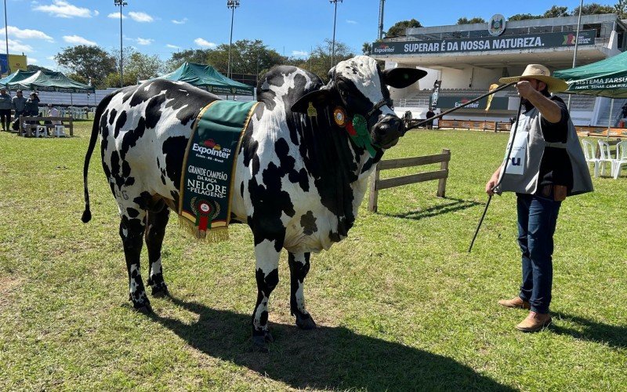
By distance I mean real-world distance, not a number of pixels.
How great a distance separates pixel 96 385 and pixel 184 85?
2.52m

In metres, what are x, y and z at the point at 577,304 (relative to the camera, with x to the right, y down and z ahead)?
(2.62, 1.08, 4.51)

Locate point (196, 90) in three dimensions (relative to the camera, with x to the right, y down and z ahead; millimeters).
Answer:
(-1028, -925, 3986)

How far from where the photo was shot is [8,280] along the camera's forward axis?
4.55 metres

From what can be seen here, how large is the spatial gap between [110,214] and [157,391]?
4.68 m

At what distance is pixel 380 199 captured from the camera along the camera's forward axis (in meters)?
8.85

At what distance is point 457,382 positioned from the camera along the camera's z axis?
3256 millimetres

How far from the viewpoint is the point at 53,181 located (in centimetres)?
926

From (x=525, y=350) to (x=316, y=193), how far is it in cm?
215

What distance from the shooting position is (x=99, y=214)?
23.0 ft

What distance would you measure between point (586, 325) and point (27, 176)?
33.7 ft

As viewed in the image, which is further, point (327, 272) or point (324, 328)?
point (327, 272)

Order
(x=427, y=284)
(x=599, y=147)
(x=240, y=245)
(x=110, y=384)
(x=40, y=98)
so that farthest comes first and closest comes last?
1. (x=40, y=98)
2. (x=599, y=147)
3. (x=240, y=245)
4. (x=427, y=284)
5. (x=110, y=384)

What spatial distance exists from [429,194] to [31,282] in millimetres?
7306

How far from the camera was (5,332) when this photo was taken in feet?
11.9

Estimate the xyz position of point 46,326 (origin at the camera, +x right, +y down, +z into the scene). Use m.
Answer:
(-2.20, 1.07, 3.74)

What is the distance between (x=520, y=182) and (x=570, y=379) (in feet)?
5.27

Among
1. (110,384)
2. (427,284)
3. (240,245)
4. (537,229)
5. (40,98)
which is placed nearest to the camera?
(110,384)

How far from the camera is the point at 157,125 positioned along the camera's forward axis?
12.2ft

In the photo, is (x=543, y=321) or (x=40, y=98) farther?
(x=40, y=98)

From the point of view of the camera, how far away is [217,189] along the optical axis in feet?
11.4

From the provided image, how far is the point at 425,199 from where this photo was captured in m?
9.02

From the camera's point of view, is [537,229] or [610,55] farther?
[610,55]
